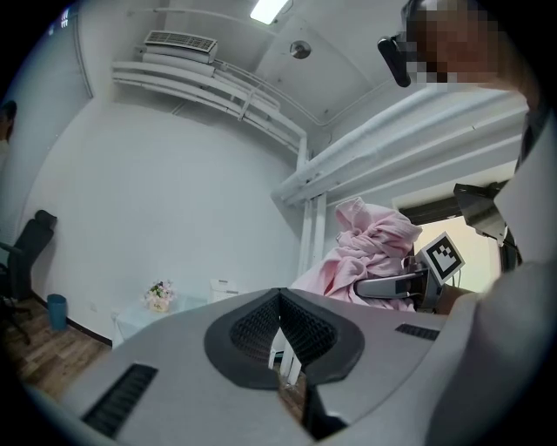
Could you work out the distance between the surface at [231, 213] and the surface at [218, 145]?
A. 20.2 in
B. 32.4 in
B
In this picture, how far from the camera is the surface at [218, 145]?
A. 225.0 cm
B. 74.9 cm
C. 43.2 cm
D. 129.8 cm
D
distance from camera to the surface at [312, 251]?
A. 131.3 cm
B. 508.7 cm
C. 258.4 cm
A
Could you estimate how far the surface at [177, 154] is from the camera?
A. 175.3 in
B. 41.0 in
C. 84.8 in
B
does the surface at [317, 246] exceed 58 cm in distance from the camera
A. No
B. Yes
B
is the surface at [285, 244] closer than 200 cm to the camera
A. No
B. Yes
B
